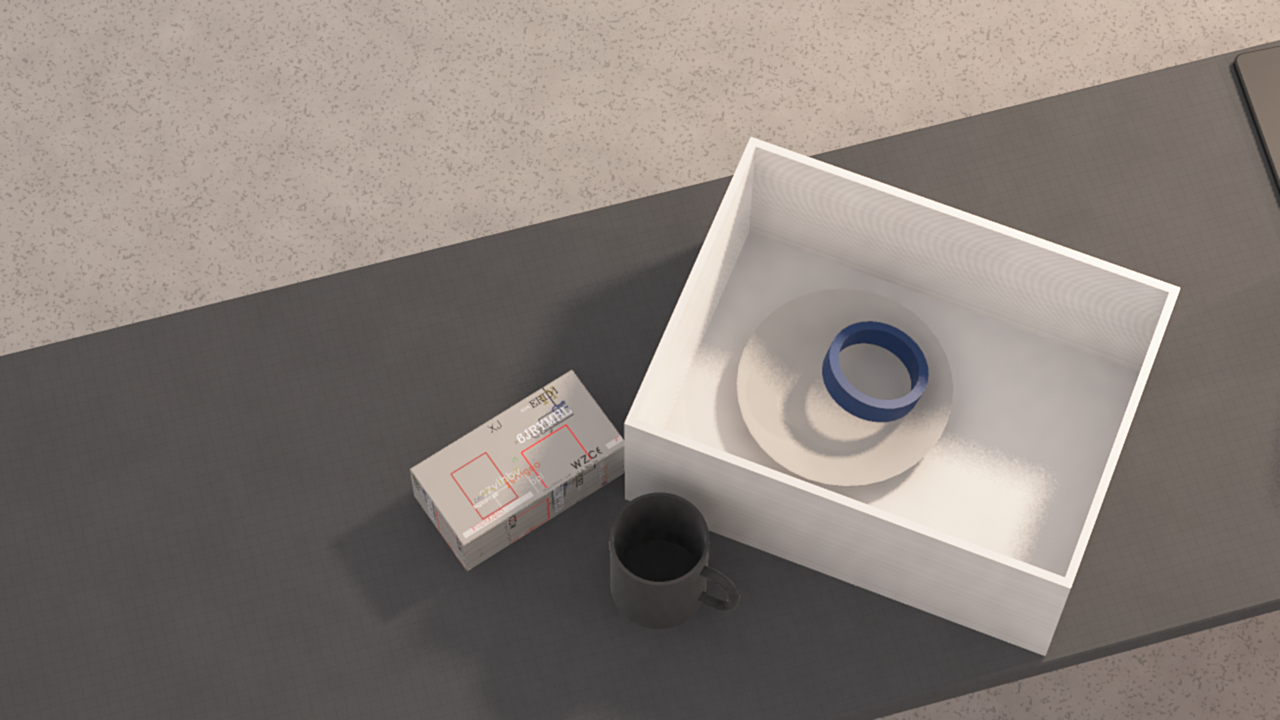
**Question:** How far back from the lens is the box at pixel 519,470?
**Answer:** 2.68 metres

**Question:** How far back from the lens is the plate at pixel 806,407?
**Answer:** 2.77 metres

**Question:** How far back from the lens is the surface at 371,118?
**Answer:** 3.67 metres

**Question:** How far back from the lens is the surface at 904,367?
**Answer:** 2.78 metres

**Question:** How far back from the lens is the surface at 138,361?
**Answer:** 2.80 metres

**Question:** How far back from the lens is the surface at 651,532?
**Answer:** 2.70 metres

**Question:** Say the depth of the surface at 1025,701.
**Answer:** 3.37 metres

